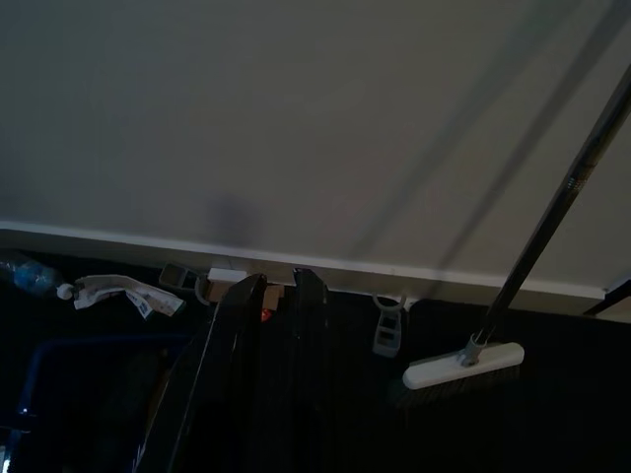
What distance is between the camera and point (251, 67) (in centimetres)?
42.8

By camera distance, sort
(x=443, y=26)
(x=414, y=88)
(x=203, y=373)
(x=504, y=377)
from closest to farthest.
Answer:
(x=203, y=373) < (x=443, y=26) < (x=414, y=88) < (x=504, y=377)

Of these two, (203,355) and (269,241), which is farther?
(269,241)

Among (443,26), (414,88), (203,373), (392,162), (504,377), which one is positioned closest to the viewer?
(203,373)

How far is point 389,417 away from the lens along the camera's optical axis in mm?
703

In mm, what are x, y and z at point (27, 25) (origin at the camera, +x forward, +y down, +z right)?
(416, -216, -302)

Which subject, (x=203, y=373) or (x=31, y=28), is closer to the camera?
(x=203, y=373)

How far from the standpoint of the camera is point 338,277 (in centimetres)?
78.7

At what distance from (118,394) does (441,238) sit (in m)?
0.62

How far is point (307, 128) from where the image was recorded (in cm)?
48.8

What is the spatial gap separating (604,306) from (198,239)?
794 mm

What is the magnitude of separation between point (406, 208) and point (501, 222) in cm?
14.5

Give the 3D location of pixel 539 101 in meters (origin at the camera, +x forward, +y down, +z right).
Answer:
(0.422, -0.138, 0.239)

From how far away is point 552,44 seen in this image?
0.37 meters

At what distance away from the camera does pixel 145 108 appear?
492 mm

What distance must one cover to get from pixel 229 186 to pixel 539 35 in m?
0.43

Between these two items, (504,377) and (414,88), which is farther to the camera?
(504,377)

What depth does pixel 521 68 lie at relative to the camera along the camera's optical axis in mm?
392

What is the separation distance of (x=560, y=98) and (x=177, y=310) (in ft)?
2.38

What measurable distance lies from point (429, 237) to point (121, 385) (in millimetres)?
606

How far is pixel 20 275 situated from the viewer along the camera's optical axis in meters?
0.80

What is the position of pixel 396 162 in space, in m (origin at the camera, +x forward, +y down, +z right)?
(0.518, -0.090, 0.106)

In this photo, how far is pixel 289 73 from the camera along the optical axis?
42.8cm
